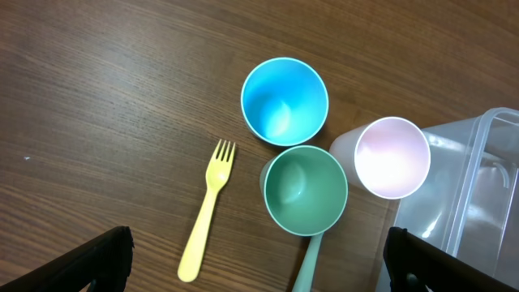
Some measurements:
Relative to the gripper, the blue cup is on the right.
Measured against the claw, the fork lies left.
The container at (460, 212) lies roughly 232 millimeters from the fingertips.
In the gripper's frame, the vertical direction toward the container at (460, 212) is down.
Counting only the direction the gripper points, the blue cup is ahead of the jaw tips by 213 millimeters.
